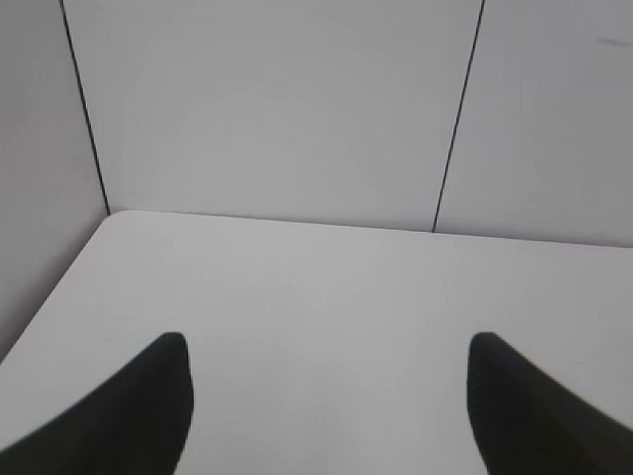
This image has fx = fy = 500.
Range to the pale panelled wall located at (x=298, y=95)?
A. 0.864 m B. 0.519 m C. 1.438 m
B
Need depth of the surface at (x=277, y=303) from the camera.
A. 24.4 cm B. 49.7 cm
B
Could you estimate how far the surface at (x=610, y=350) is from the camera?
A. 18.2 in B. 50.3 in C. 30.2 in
A
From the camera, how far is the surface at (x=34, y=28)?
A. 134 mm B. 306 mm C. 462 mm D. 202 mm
C
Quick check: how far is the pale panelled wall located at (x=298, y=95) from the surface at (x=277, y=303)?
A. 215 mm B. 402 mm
A
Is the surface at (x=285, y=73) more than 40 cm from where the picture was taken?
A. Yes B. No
A
